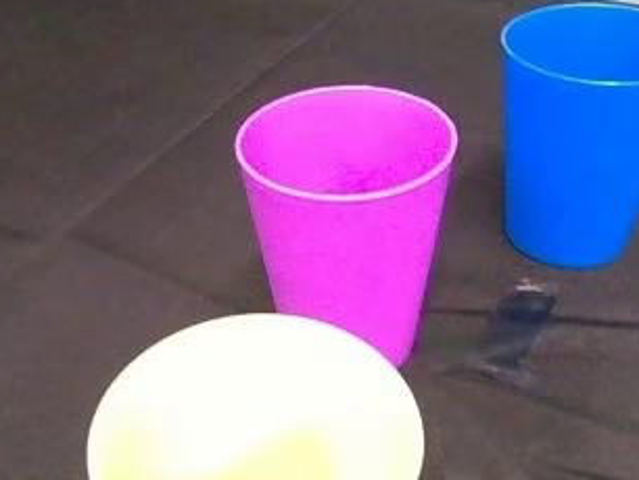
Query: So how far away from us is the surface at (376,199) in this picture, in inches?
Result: 8.6 in.
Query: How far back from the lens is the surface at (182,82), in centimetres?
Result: 45.3 cm.
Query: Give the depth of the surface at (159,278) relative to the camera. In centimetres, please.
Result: 32.0 cm.
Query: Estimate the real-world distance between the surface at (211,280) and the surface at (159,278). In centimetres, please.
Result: 2.1 cm.
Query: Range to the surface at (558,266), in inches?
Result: 12.7 in.
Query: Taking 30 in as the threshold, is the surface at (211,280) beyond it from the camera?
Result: Nope.
